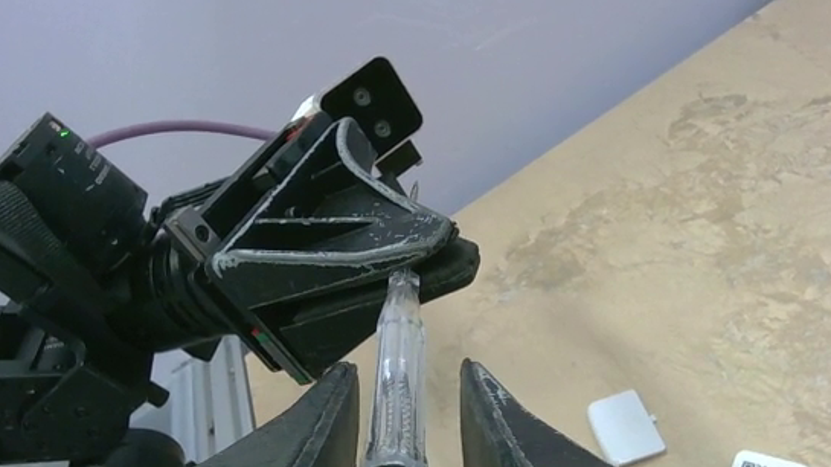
**Question:** If I wanted my jaws lined up with the screwdriver at <394, 464>, how far would I slide sideways? Give it in cm.
**Answer:** left 0.2

